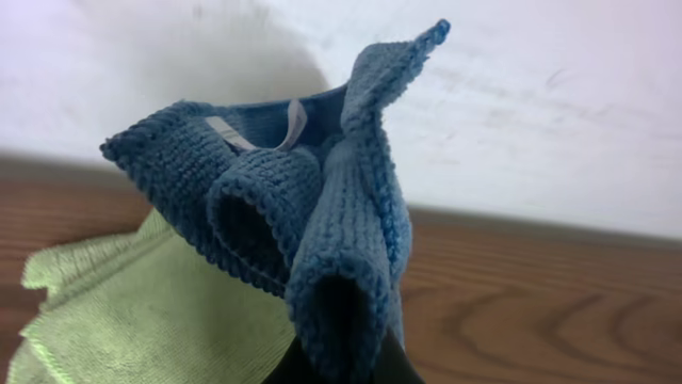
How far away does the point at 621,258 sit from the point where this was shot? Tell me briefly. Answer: Approximately 17.1 in.
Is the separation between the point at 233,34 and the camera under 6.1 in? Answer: No
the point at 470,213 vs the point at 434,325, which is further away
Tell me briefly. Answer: The point at 470,213, it's more distant.
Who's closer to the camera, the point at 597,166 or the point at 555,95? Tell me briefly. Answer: It looks like the point at 555,95 is nearer.
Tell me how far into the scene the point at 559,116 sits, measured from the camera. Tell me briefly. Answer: I'd estimate 11.4 in.
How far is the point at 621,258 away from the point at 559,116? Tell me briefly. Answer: Estimated: 10.5 in.
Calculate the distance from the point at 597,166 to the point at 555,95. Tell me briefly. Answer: Around 5.0 in, point to point.
